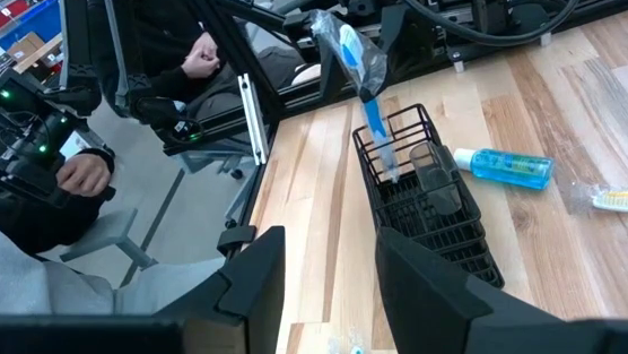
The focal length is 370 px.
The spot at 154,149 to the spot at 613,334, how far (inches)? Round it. 126 inches
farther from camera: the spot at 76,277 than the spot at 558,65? yep
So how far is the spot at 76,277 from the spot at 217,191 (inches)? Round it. 53 inches
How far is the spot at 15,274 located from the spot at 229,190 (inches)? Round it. 56 inches
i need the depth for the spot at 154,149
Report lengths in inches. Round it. 115 inches
